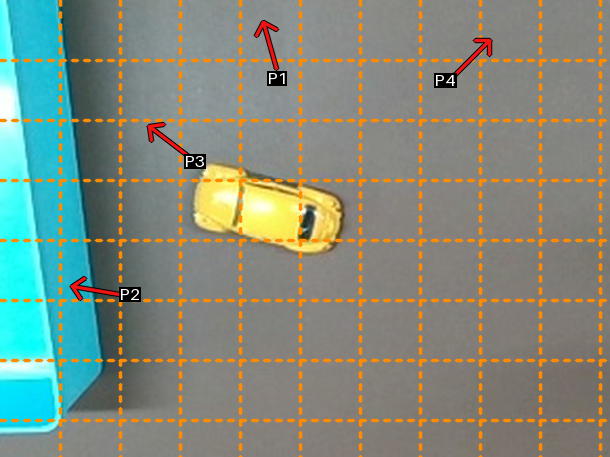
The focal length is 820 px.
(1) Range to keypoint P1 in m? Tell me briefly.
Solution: Estimated at 0.604 m.
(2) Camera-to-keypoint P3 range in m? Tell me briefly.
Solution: Looks like 0.622 m.
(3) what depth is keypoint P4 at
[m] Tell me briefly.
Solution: I'd estimate 0.583 m.
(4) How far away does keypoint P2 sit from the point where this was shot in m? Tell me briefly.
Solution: Estimated at 0.596 m.
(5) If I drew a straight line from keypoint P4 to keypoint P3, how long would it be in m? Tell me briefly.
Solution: Best guess: 0.252 m.
